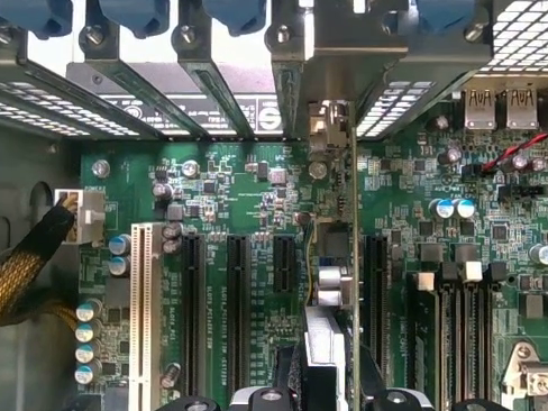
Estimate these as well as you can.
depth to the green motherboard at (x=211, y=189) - 20 centimetres
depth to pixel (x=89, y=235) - 19 centimetres
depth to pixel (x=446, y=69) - 10 centimetres
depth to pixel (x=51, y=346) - 20 centimetres
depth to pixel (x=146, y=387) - 19 centimetres
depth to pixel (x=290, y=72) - 10 centimetres
